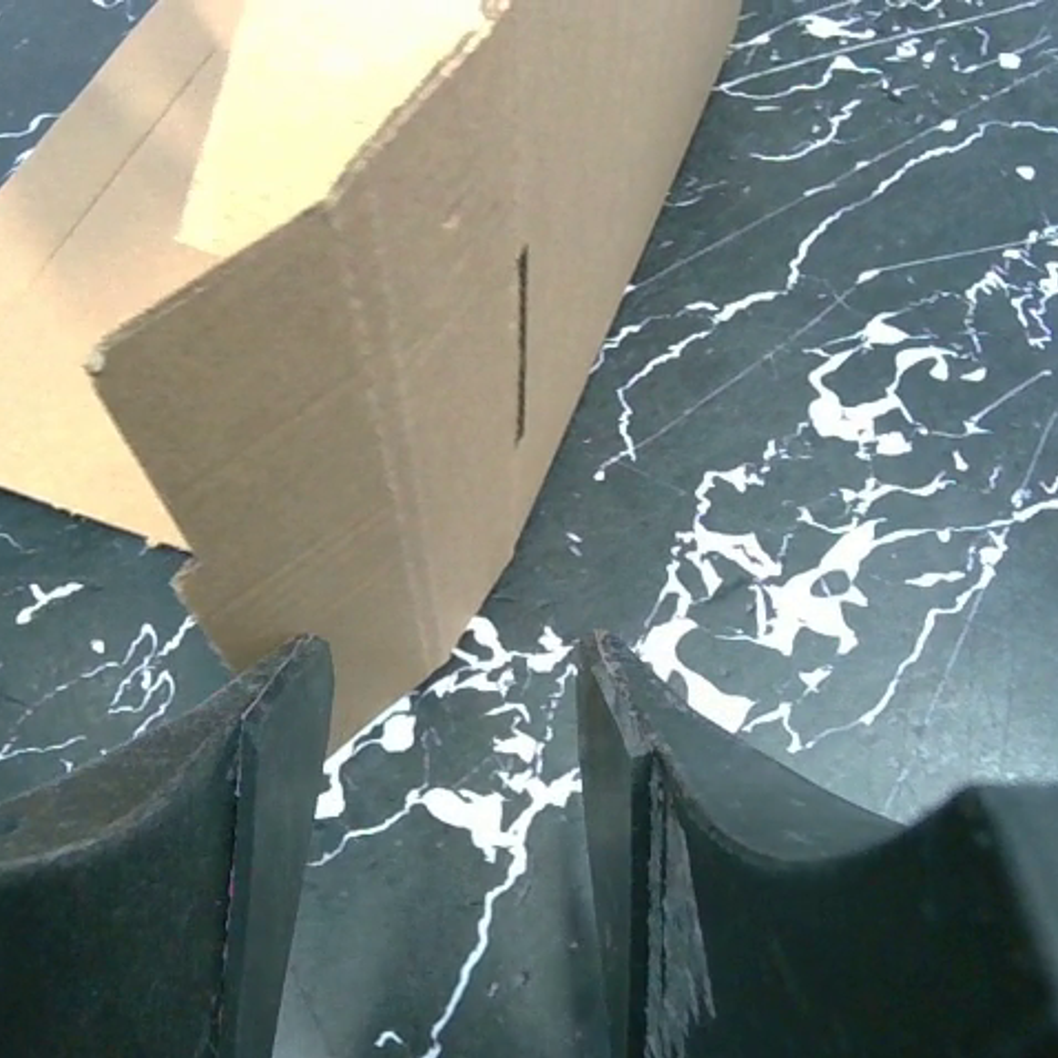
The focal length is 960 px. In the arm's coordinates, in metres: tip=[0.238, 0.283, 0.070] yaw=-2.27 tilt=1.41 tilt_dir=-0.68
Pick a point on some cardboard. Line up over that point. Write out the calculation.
Cardboard: at (310, 288)
Going straight down, the gripper lands at: (482, 768)
Offset right in the image ≈ -0.009 m
Offset up in the image ≈ 0.022 m
Image right, in the arm's axes = (cos(yaw), sin(yaw)) = (cos(-2.27), sin(-2.27)) = (-0.644, -0.765)
Image up, in the arm's axes = (-sin(yaw), cos(yaw)) = (0.765, -0.644)
Move = offset right · image right + offset up · image up = -0.009 · (-0.644, -0.765) + 0.022 · (0.765, -0.644) = (0.023, -0.007) m
New position = tip + move = (0.238, 0.283) + (0.023, -0.007) = (0.261, 0.276) m
Length of the move = √(0.023² + (-0.007)²) = 0.024 m
Already lined up (within 0.02 m)? 0.024 ≥ 0.02, so no
